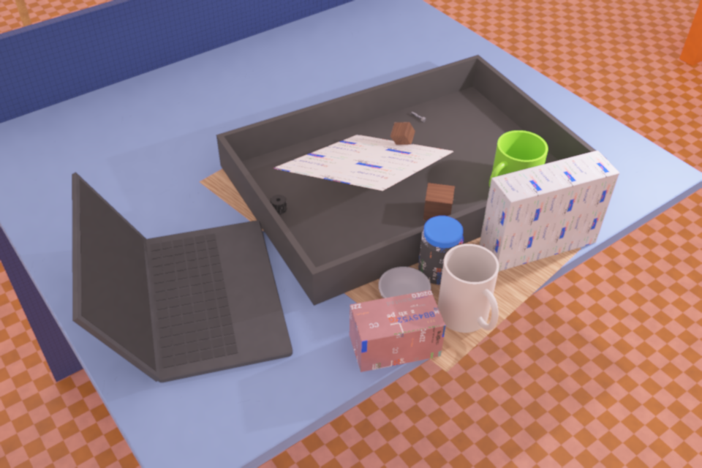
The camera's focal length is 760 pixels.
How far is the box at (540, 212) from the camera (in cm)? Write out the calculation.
Actual span ~ 21.9 cm
Endpoints: (483, 227), (612, 194)
Span in pixels = sqrt((612 - 483)**2 + (227 - 194)**2) = 133 px
Depth = focal length * actual span / span in pixels = 760 * 21.9 / 133 = 125.1 cm
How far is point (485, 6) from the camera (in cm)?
364.2
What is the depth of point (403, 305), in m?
1.135
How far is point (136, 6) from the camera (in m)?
1.595
